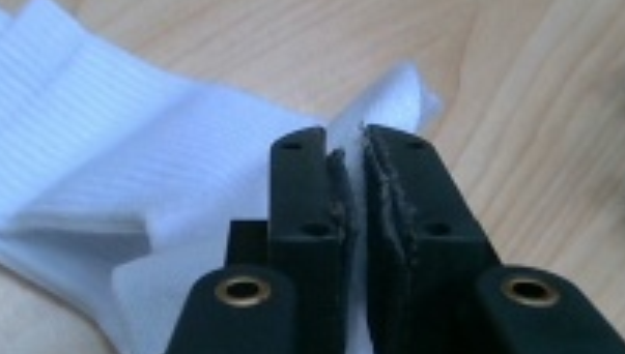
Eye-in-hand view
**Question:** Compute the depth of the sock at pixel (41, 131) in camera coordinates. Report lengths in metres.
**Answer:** 0.191 metres.

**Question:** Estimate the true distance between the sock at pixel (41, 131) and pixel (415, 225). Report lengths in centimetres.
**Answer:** 14.4 centimetres.

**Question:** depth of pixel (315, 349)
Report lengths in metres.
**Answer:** 0.080 metres.

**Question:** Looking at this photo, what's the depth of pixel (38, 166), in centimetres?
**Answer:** 18.8 centimetres.

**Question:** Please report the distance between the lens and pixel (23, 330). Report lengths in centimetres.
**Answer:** 17.4 centimetres.

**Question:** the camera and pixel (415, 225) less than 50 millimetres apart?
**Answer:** No.

